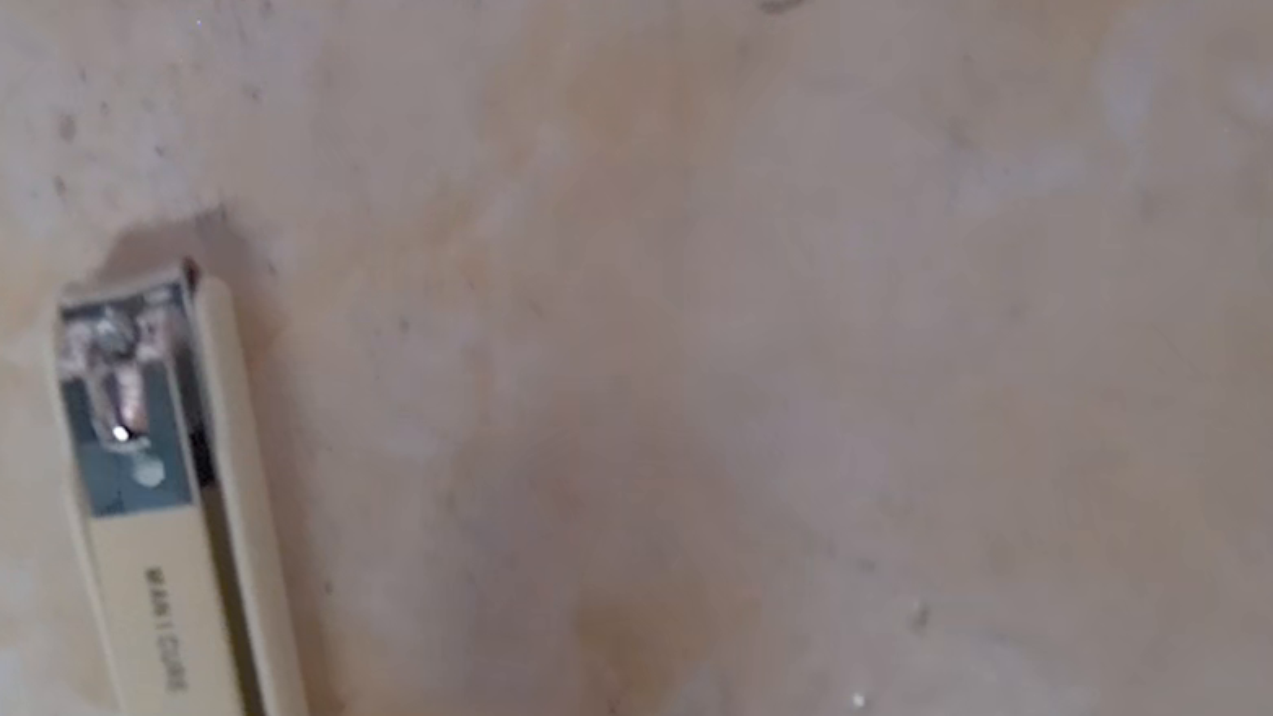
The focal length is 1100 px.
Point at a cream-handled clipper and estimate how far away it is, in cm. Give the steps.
Pixel: (155, 371)
Edge pixels: (111, 670), (291, 636)
Apparent span = √((291 - 111)² + (670 - 636)²) = 183 px
Real span ≈ 2.1 cm
Depth = focal length × real span / apparent span = 1100 × 2.1 / 183 = 12.6 cm
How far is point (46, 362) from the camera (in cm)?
13.7
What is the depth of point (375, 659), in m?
0.134
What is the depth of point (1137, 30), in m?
0.120
